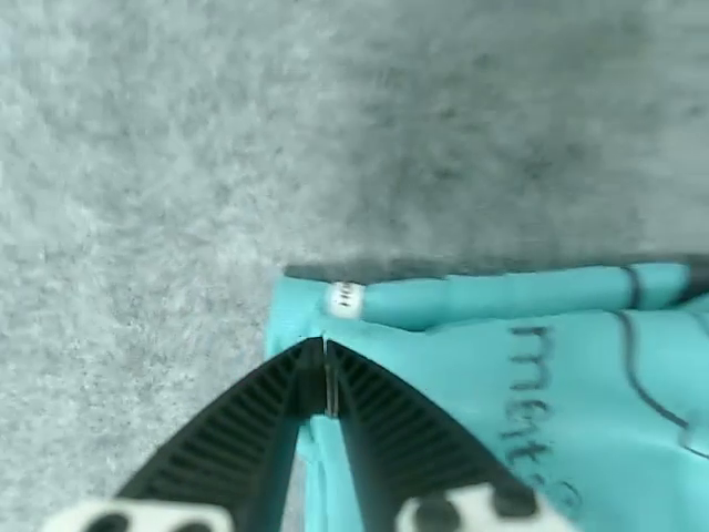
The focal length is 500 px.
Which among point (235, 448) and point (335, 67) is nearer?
point (235, 448)

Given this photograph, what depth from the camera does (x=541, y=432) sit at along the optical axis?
14.6 cm

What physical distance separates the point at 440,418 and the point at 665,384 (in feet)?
0.298

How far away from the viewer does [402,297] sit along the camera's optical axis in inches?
6.21

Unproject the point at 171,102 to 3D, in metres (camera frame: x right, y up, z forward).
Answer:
(-0.055, 0.050, 0.153)

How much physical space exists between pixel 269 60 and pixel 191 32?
0.078 feet

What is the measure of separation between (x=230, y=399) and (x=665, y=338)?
0.126 meters

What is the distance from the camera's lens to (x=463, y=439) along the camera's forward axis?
0.299 feet

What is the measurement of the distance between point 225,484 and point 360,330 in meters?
0.071

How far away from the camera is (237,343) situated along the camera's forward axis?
0.178m

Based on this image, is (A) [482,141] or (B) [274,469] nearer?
(B) [274,469]

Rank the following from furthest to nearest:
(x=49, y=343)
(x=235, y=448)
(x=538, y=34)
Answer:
(x=49, y=343) → (x=538, y=34) → (x=235, y=448)

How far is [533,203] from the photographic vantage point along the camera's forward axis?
0.543 ft

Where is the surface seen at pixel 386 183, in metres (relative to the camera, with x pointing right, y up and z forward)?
(0.011, 0.027, 0.162)

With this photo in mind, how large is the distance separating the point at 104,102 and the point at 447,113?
4.13 inches

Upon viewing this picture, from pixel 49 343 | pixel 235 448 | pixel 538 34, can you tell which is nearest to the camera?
pixel 235 448

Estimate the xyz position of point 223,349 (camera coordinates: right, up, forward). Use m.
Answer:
(-0.046, -0.030, 0.178)

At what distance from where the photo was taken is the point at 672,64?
0.153 metres

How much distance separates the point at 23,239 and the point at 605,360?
18.6 cm

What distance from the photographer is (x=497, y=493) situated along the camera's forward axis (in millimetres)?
77

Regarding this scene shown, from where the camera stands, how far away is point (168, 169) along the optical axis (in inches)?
6.25

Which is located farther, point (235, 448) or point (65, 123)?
point (65, 123)

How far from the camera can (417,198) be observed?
0.164 m
